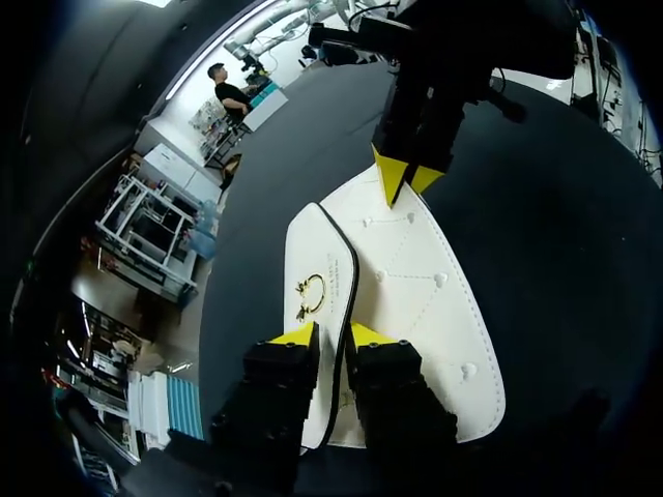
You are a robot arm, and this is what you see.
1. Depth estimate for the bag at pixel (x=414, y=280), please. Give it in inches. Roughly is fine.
5 inches
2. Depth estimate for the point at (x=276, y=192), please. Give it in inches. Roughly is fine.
17 inches
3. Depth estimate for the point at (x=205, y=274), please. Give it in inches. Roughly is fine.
111 inches
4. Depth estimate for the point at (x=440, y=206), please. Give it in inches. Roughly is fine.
7 inches
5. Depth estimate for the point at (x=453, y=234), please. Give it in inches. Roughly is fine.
6 inches
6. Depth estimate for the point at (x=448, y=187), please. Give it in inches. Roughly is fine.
7 inches
